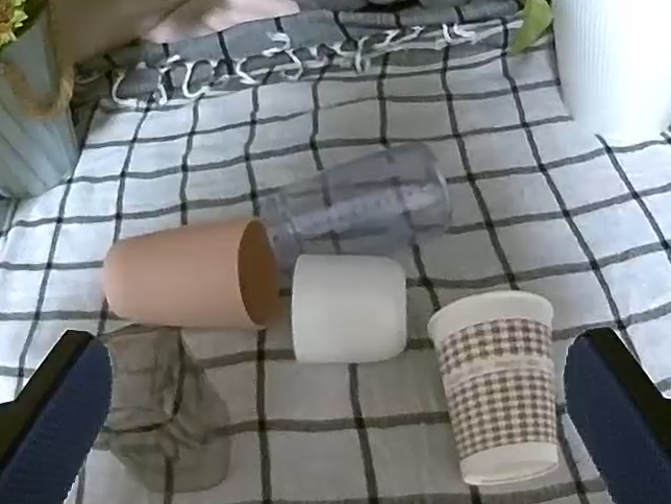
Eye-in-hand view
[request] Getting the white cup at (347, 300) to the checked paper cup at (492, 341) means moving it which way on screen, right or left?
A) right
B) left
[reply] A
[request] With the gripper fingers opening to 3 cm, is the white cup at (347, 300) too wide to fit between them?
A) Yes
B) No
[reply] A
